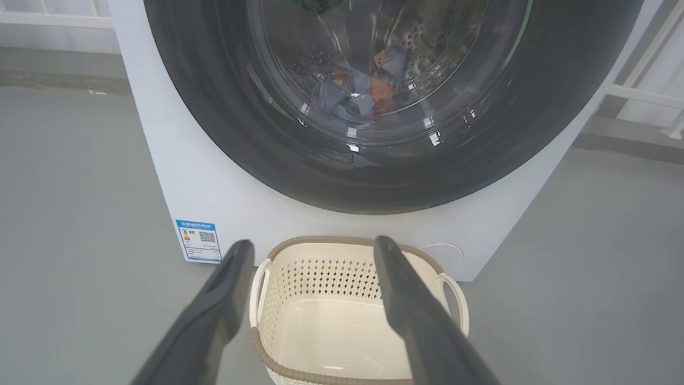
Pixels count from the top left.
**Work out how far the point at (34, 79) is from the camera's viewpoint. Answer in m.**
0.947 m

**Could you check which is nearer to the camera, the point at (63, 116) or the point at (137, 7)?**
The point at (137, 7)

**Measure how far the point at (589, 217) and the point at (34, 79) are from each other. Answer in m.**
1.828 m

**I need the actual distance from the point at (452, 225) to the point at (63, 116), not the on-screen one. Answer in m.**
1.161 m

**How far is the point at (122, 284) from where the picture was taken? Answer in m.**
0.513 m

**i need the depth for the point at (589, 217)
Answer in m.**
0.890 m

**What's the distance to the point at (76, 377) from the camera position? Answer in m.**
0.393 m

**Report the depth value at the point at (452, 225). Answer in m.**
0.521 m

